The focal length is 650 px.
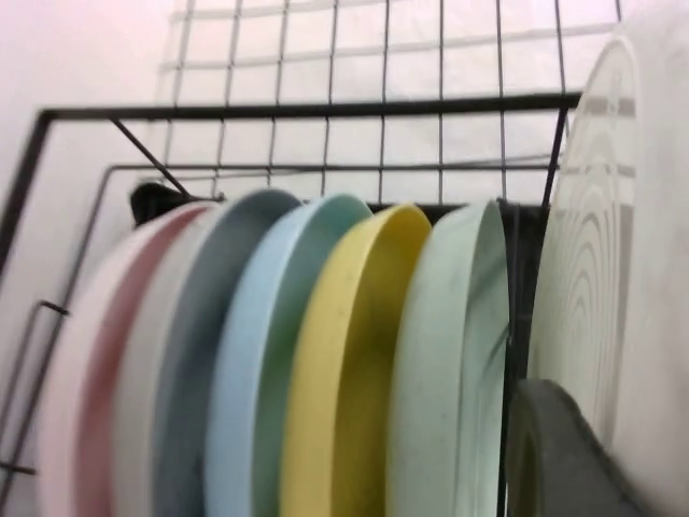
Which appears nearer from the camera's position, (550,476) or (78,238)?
(550,476)

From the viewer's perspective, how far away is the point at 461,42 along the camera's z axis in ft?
1.650

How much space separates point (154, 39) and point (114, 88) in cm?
8.1

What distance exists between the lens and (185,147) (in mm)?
508

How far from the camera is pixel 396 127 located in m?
0.474

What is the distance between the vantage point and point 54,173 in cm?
51.2

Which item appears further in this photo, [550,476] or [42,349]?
[42,349]

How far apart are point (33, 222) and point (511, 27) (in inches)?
15.31

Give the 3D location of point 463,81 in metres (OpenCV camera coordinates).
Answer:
(0.086, -0.136, 0.485)

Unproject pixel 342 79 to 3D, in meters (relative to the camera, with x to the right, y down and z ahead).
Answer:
(-0.003, -0.144, 0.510)

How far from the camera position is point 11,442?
41.4 cm

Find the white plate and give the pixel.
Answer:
(634, 260)

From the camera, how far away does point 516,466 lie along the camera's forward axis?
110mm

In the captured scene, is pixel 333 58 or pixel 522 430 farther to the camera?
pixel 333 58

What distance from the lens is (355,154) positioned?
472mm

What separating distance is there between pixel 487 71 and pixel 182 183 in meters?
0.240

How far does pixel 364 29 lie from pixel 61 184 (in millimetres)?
266

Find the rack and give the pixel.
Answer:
(371,109)

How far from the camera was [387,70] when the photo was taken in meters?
0.505
